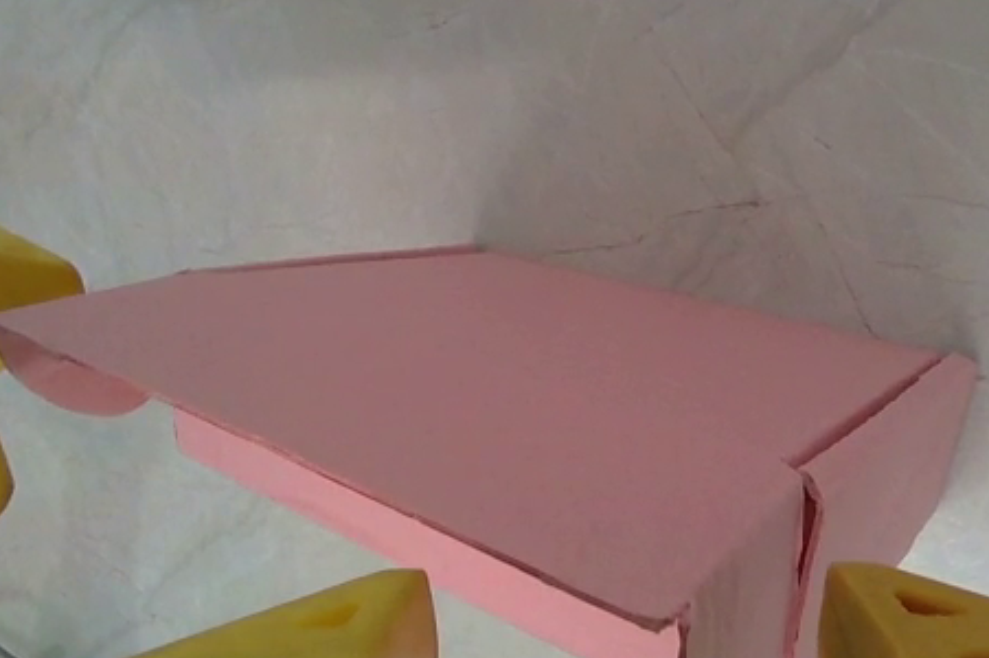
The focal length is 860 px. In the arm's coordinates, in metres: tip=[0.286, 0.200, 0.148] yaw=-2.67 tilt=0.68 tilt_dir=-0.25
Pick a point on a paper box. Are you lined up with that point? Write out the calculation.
Paper box: pixel (637, 472)
Going straight down, the gripper lands at: (624, 615)
Error right in the picture: about -0.011 m
Error up in the picture: about 0.010 m
Picture right, in the arm's axes = (cos(yaw), sin(yaw)) = (cos(-2.67), sin(-2.67)) = (-0.891, -0.454)
Picture up, in the arm's axes = (-sin(yaw), cos(yaw)) = (0.454, -0.891)
Move = error right * picture right + error up * picture up = -0.011 * (-0.891, -0.454) + 0.010 * (0.454, -0.891) = (0.014, -0.004) m
New position = tip + move = (0.286, 0.200) + (0.014, -0.004) = (0.300, 0.196) m
Length of the move = sqrt(0.014^2 + (-0.004)^2) = 0.015 m
Lined up (within 0.02 m)? 0.015 < 0.02, so yes
